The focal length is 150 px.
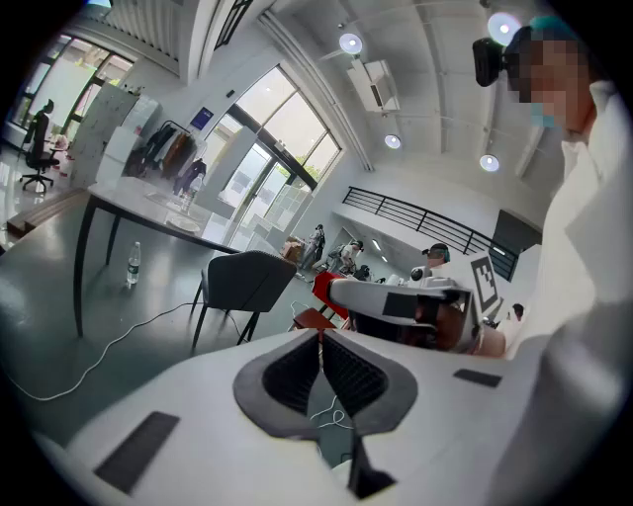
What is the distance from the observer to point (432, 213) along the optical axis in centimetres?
386.2

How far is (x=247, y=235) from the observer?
1.082 meters

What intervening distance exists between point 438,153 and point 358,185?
3.281 m

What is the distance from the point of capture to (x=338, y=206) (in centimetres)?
568.6

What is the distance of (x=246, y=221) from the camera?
404.3cm

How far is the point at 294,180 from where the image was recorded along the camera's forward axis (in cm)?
451.1

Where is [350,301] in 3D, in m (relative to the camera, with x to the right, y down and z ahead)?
(0.029, 0.045, 0.130)

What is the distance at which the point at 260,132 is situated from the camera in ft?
10.348

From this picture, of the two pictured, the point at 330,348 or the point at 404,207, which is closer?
the point at 330,348

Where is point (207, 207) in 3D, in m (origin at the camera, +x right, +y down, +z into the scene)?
(-1.726, -0.705, 1.941)

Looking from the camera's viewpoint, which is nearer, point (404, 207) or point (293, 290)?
point (293, 290)

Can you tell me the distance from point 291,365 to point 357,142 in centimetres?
617.4

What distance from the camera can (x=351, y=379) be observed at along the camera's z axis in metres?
0.070

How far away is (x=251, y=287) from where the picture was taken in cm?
69.6

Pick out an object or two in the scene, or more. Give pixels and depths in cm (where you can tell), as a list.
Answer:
- dark grey chair (247, 281): 66.5 cm
- glossy grey table (119, 200)

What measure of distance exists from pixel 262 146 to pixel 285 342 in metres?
4.715

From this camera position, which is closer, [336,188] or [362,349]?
[362,349]

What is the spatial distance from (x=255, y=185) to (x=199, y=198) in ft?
7.364
